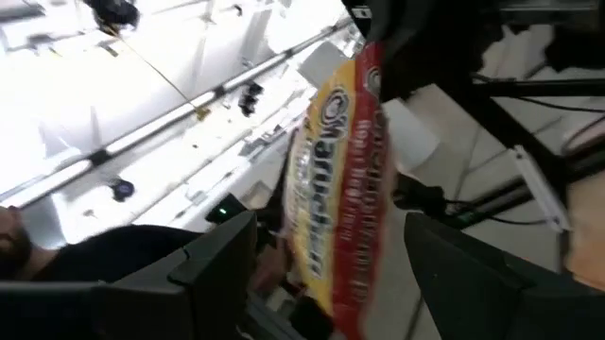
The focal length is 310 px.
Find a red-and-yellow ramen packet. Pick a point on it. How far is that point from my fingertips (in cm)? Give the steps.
Where the fingertips would meet: at (331, 223), depth ≈ 10.9 cm
Red-and-yellow ramen packet: at (338, 178), depth ≈ 14.2 cm
Ahead = object depth − fingertip depth = 14.2 − 10.9 = 3.3 cm
Right of the fingertips ≈ 0.6 cm
Down from the fingertips ≈ -1.5 cm
Distance = √(ahead² + right² + down²) = √(3.3² + 0.6² + (-1.5)²) = 3.7 cm
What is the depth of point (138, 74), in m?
3.00
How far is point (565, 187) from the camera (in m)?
0.51
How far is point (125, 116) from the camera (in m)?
3.28
